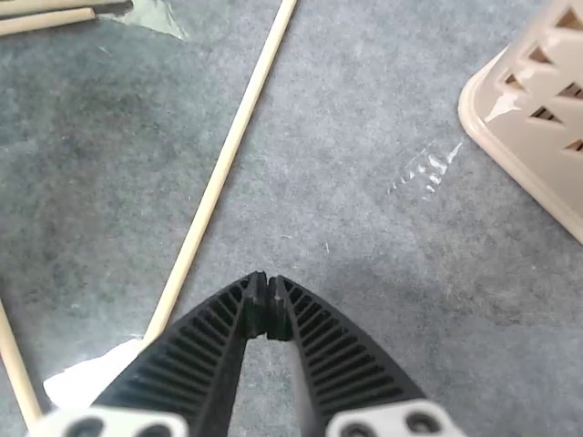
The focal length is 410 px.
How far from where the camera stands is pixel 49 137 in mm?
175

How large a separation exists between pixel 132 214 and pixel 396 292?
0.112m

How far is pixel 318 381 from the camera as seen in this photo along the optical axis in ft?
0.284

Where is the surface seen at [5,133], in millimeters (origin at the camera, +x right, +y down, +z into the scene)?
(-126, -37, 175)

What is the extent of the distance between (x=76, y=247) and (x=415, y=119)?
0.150 metres

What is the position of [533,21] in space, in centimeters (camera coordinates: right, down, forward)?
(7.1, -6.1, 12.6)

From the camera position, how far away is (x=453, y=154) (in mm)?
173

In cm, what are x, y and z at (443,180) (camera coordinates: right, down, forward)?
(5.9, -1.6, 17.1)

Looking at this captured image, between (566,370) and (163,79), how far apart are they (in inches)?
7.94

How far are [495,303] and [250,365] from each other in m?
0.099

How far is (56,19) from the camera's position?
0.185m

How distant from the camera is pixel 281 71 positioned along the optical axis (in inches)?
7.10

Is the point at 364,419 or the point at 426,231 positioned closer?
the point at 364,419

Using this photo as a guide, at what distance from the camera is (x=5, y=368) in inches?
6.23

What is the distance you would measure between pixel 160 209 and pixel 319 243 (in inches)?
2.63

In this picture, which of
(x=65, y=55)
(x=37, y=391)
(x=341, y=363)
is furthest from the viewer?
(x=65, y=55)

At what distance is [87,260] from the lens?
16.6 centimetres

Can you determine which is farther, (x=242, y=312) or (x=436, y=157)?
(x=436, y=157)

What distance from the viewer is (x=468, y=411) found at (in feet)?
0.508

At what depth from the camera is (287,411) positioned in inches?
6.14

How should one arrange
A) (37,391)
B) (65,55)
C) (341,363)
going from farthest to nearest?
(65,55), (37,391), (341,363)

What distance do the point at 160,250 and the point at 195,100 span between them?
6.6cm
